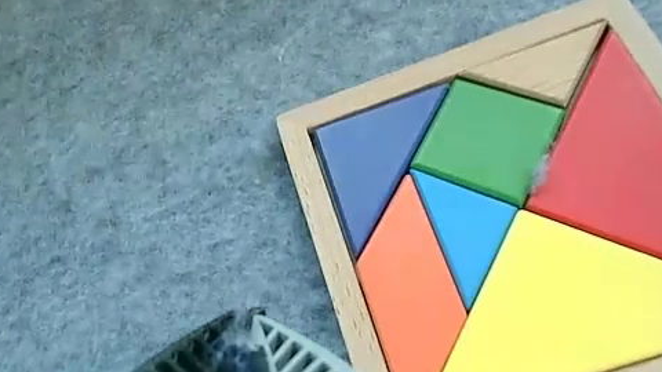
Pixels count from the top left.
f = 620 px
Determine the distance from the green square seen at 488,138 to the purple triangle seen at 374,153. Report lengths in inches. About 1.4 inches.
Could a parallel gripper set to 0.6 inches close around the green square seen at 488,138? No.
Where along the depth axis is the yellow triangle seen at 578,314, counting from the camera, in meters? About 0.170 meters.
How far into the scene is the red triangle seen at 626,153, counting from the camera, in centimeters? About 18.4 centimeters.
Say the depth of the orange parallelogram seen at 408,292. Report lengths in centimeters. About 18.3 centimeters.
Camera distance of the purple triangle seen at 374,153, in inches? About 8.0 inches.
